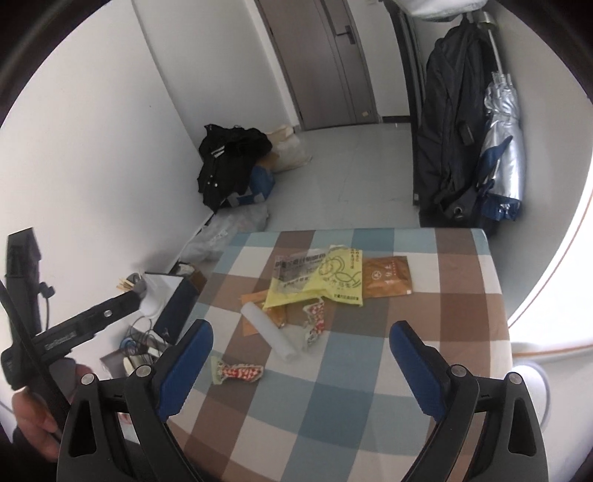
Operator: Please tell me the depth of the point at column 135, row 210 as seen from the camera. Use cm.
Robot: About 84.8 centimetres.
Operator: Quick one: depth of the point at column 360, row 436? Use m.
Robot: 0.166 metres.
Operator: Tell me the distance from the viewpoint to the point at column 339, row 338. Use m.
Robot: Approximately 0.247 metres.
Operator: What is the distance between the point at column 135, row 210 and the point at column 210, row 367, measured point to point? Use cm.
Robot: That's roughly 96.0 centimetres.
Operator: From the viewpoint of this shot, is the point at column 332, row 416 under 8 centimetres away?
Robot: No
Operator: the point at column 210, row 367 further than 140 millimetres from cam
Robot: Yes
